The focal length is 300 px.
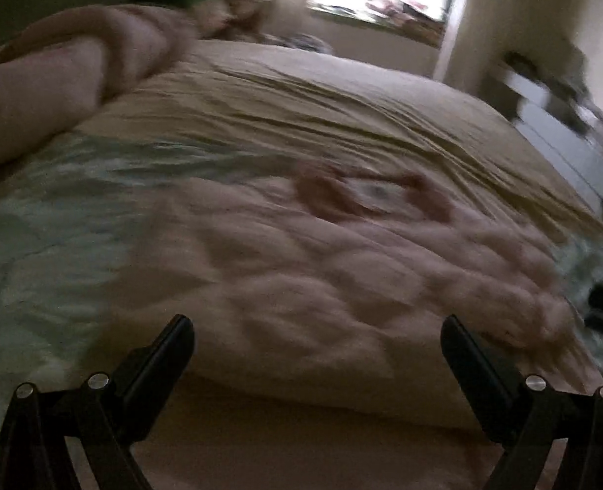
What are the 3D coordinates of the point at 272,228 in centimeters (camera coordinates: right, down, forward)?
(-2.6, -1.5, 27.6)

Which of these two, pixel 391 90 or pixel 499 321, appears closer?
pixel 499 321

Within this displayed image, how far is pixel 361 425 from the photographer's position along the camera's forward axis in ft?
0.639

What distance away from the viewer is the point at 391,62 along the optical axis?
220.7 centimetres

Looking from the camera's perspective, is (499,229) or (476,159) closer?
(499,229)

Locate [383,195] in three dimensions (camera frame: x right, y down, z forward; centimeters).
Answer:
(12.1, -7.3, 43.1)

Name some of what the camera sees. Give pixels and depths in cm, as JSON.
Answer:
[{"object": "wrinkled tan sheet", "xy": [365, 118], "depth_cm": 69.9}]

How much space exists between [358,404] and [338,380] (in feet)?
0.088

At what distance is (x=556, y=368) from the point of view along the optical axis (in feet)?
0.763

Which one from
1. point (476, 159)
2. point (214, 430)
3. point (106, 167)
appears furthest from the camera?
point (476, 159)

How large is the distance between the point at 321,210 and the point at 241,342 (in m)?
0.215

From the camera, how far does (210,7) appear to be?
4.274 ft

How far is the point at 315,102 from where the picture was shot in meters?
0.739

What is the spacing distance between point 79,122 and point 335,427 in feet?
2.511

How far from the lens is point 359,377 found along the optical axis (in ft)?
0.600

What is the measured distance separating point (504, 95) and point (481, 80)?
0.260 meters

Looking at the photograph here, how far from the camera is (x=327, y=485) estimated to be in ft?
0.517

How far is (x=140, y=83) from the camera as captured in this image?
2.415 ft
